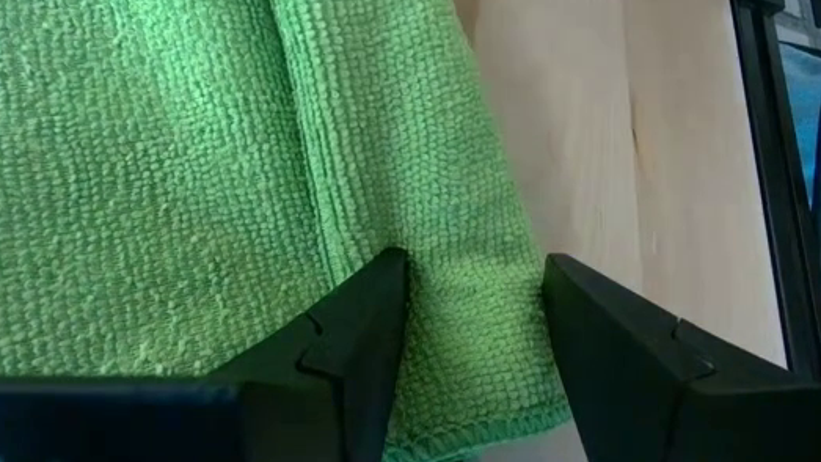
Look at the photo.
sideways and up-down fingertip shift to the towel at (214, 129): Left: 5.9 centimeters / up: 3.0 centimeters.
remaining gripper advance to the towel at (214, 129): 1.2 centimeters.
